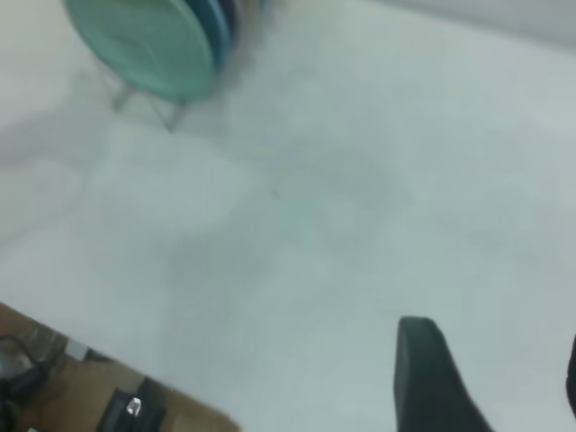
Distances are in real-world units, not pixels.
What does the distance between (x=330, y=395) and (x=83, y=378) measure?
1157 mm

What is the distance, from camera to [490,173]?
612 mm

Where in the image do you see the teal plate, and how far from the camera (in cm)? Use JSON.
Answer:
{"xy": [148, 45], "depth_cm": 64.5}

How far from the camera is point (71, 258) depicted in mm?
629

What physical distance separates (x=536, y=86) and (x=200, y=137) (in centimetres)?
40.9

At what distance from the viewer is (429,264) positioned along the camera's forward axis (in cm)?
57.4

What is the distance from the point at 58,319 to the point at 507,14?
639 mm

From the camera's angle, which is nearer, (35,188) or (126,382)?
(35,188)

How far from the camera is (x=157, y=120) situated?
2.306 ft

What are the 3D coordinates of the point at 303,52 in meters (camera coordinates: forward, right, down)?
(0.723, 0.027, -0.221)

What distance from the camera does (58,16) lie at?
80.9cm

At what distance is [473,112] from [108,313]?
47.5 centimetres

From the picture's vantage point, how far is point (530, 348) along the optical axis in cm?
52.4

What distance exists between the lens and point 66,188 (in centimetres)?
67.3

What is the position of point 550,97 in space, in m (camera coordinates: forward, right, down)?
(0.646, 0.312, -0.144)

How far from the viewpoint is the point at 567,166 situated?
0.604m

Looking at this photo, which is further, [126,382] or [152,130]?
[126,382]

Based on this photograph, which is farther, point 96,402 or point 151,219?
point 96,402
